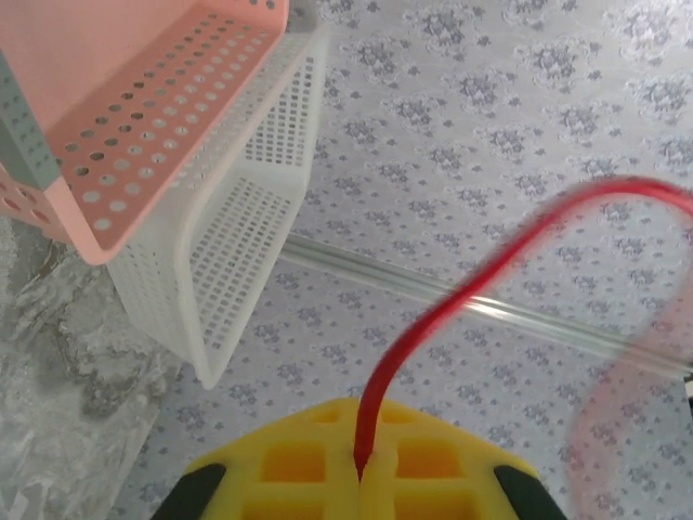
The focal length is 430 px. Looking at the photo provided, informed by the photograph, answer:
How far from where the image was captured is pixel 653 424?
0.812m

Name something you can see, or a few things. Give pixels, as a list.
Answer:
- red cable (455, 309)

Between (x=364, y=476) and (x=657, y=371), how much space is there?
104.8 centimetres

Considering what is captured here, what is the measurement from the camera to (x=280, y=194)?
0.616m

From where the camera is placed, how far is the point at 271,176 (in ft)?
2.019

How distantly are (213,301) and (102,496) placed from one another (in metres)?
0.275

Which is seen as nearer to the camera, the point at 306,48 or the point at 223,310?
the point at 306,48

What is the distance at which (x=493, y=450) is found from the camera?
0.067 meters

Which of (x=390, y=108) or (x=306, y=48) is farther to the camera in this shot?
(x=390, y=108)

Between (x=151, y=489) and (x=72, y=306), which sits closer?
(x=72, y=306)

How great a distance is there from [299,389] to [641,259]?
60.6 centimetres

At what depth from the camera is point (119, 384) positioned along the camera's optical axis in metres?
0.461

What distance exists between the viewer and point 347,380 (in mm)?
757

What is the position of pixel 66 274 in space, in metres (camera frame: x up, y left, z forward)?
(-0.011, 0.217, 0.321)

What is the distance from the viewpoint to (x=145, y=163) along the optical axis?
0.853 ft

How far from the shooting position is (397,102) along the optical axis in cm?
55.9

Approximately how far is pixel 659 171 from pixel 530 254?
0.234 meters

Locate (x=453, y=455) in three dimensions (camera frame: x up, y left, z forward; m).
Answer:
(-0.031, -0.016, 0.067)
